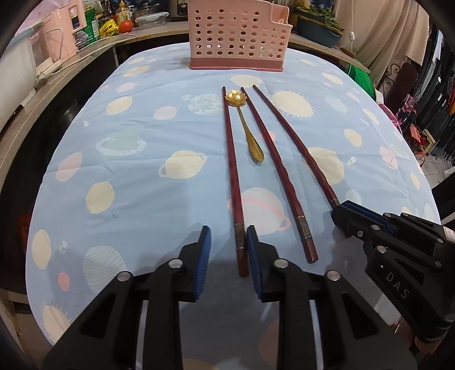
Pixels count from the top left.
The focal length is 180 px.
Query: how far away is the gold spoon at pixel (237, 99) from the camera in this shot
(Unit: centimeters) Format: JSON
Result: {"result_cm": 20.5}
